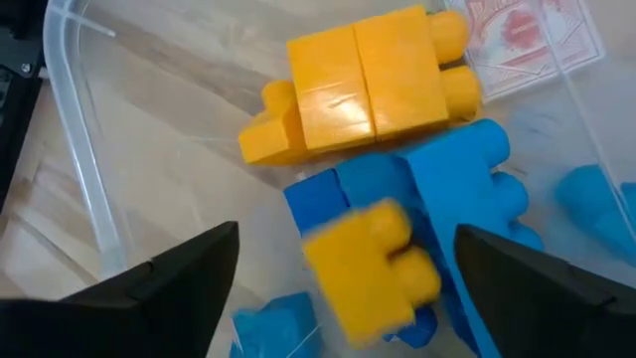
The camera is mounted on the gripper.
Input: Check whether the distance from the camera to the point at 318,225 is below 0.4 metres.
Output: Yes.
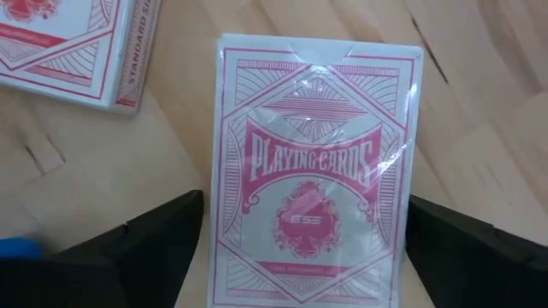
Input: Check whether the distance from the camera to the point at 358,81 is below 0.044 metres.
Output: No.
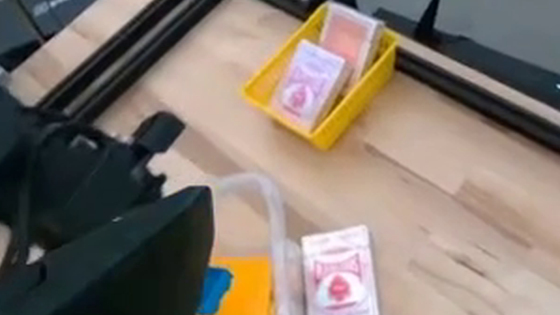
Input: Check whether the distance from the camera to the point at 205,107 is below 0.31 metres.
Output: No.
